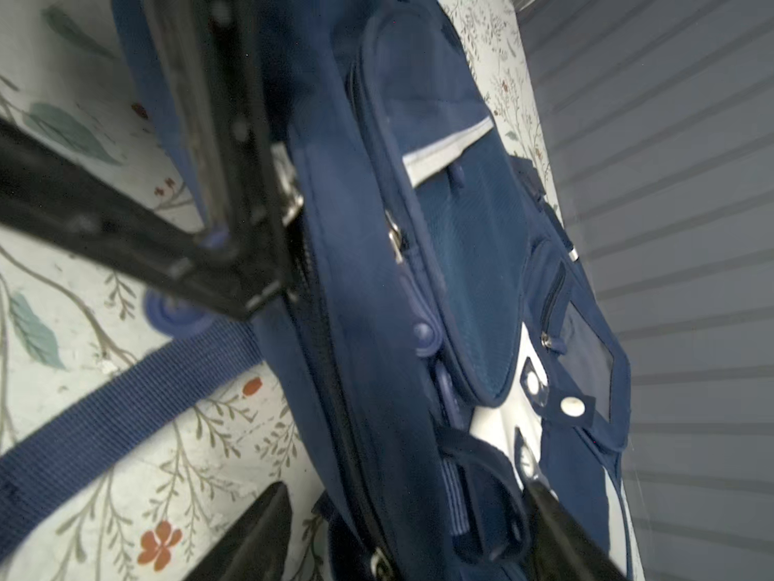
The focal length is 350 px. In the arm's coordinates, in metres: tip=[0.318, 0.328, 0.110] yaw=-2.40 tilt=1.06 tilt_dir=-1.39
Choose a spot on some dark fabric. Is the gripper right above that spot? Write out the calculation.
Dark fabric: at (35, 468)
Where the gripper would land: (405, 501)
Error right in the image ≈ -0.074 m
Error up in the image ≈ 0.007 m
Image right, in the arm's axes = (cos(yaw), sin(yaw)) = (cos(-2.40), sin(-2.40)) = (-0.737, -0.675)
Image up, in the arm's axes = (-sin(yaw), cos(yaw)) = (0.675, -0.737)
Move = error right × image right + error up × image up = -0.074 × (-0.737, -0.675) + 0.007 × (0.675, -0.737) = (0.059, 0.045) m
Target = tip + move = (0.318, 0.328) + (0.059, 0.045) = (0.377, 0.373) m
Distance to move = √(0.059² + 0.045²) = 0.074 m
Lined up (within 0.02 m)? 0.074 ≥ 0.02, so no
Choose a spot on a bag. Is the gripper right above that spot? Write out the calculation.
Bag: at (438, 345)
Where the gripper would land: (405, 501)
Error right in the image ≈ 0.014 m
Error up in the image ≈ 0.042 m
Image right, in the arm's axes = (cos(yaw), sin(yaw)) = (cos(-2.40), sin(-2.40)) = (-0.737, -0.675)
Image up, in the arm's axes = (-sin(yaw), cos(yaw)) = (0.675, -0.737)
Move = error right × image right + error up × image up = 0.014 × (-0.737, -0.675) + 0.042 × (0.675, -0.737) = (0.018, -0.040) m
Target = tip + move = (0.318, 0.328) + (0.018, -0.040) = (0.336, 0.288) m
Distance to move = √(0.018² + (-0.040)²) = 0.044 m
Lined up (within 0.02 m)? 0.044 ≥ 0.02, so no
